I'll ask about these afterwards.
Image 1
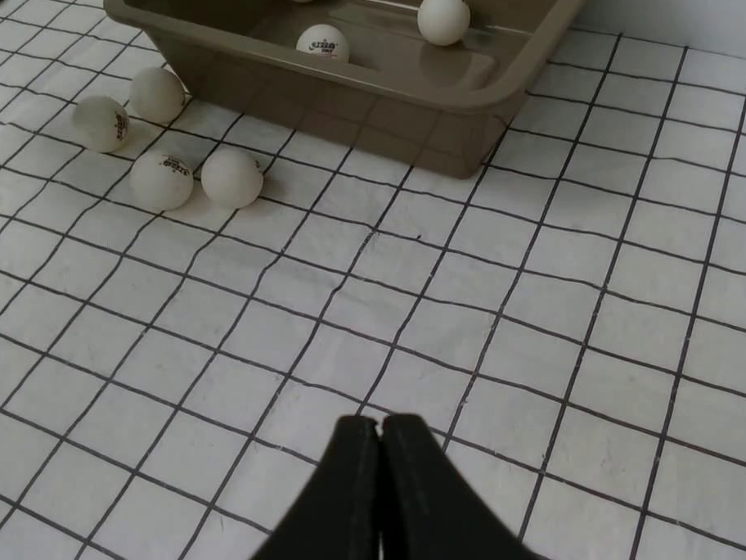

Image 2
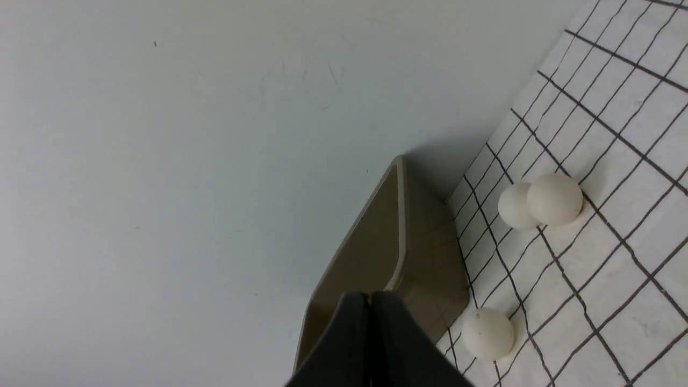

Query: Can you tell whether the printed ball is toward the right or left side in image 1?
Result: left
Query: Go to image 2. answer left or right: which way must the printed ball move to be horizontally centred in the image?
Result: left
